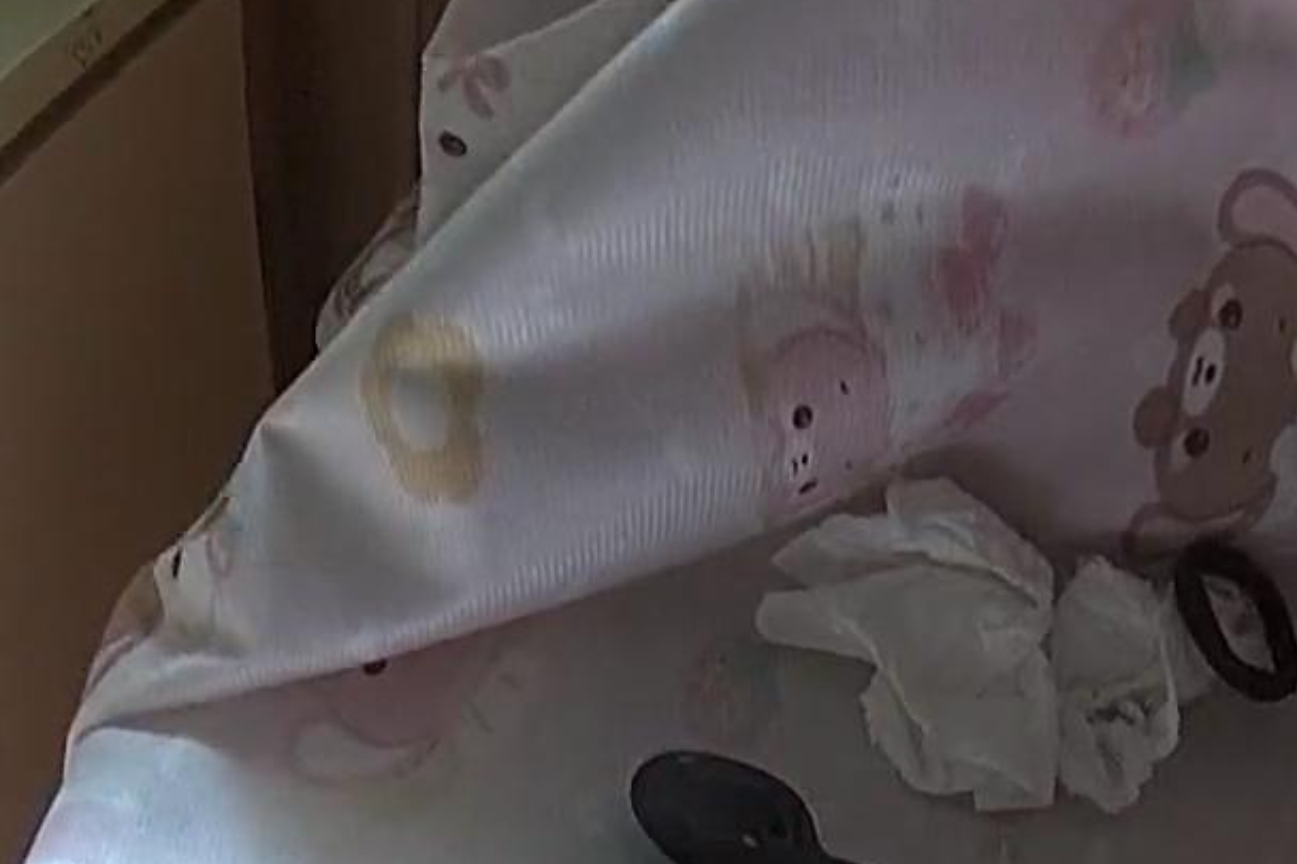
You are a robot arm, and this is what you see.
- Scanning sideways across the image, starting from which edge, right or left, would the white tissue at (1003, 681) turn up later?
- Left
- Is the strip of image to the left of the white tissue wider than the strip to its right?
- Yes
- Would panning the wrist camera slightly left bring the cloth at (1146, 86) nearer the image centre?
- No
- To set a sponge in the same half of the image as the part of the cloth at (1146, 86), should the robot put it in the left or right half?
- Right
